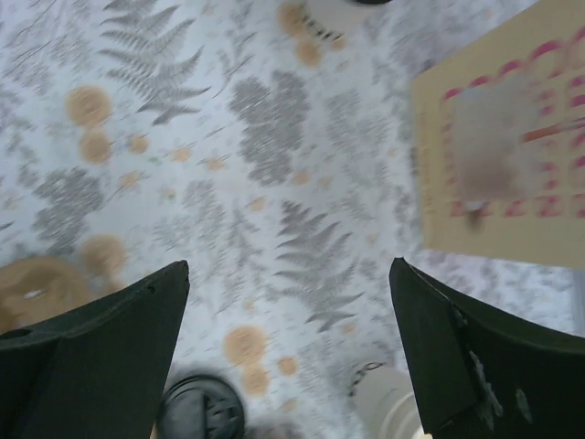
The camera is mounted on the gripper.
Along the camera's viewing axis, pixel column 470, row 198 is 14.2 inches out.
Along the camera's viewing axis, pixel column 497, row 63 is 12.4 inches out.
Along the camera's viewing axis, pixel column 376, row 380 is 14.5 inches out.
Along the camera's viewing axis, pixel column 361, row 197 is 16.7 inches out.
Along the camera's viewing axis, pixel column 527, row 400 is 2.5 inches out.
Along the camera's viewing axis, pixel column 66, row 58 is 13.5 inches out.
